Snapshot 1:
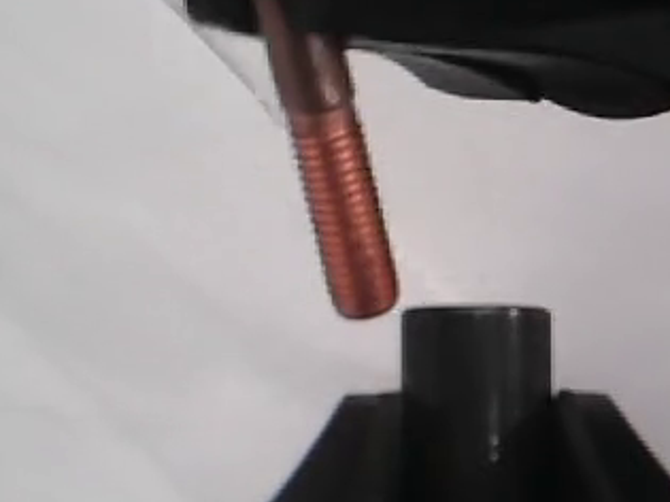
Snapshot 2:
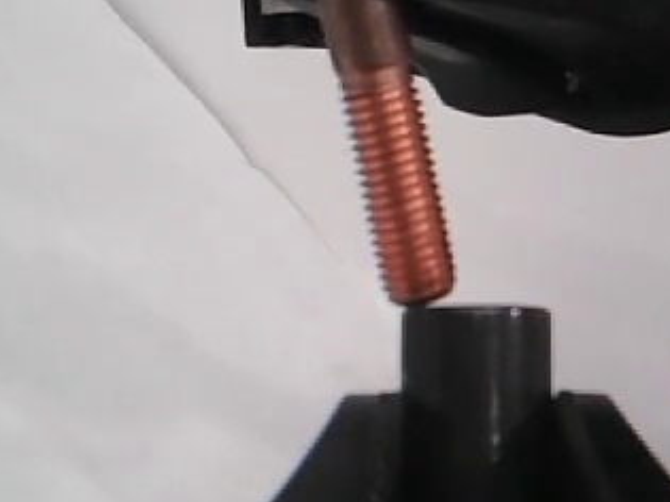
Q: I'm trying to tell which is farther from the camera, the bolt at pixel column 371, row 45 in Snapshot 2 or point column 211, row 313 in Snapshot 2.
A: point column 211, row 313 in Snapshot 2
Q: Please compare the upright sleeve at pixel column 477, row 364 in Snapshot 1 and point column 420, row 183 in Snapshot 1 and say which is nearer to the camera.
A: upright sleeve at pixel column 477, row 364 in Snapshot 1
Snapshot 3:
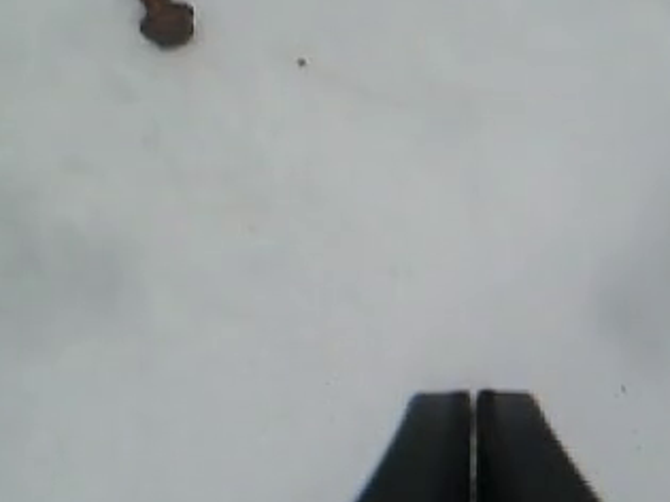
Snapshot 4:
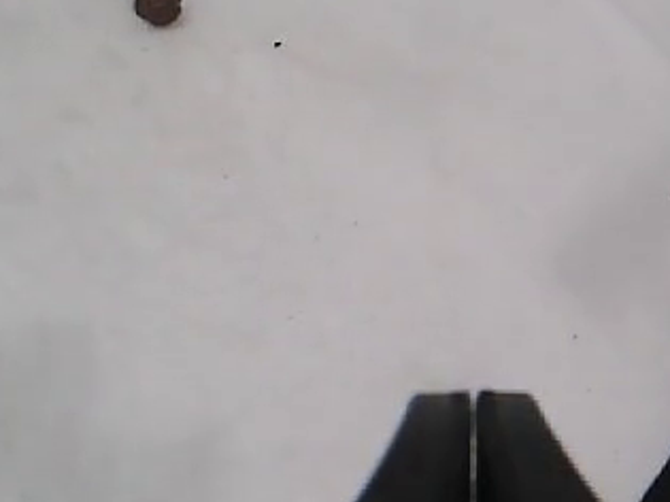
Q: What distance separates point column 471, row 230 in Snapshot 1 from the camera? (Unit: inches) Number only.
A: 32
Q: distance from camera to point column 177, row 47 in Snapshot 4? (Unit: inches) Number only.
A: 18
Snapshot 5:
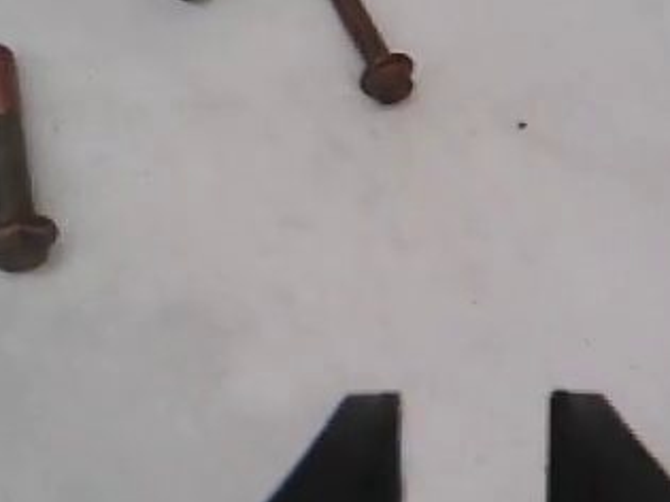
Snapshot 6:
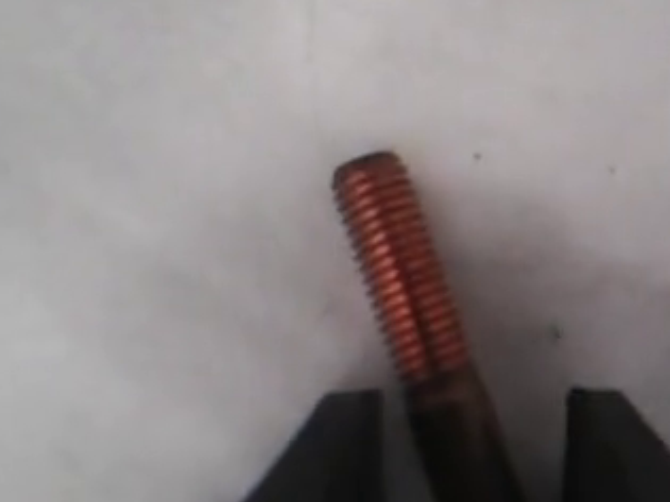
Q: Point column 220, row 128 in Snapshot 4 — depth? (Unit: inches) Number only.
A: 18
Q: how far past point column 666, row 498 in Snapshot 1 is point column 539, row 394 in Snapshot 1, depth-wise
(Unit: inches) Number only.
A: 1
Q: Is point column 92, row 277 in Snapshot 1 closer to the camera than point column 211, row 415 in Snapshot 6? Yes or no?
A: no
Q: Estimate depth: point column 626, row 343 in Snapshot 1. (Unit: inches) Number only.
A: 31
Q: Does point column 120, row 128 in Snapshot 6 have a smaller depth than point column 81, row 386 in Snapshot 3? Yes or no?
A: yes
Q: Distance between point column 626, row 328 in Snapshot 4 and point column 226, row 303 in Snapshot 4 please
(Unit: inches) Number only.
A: 7
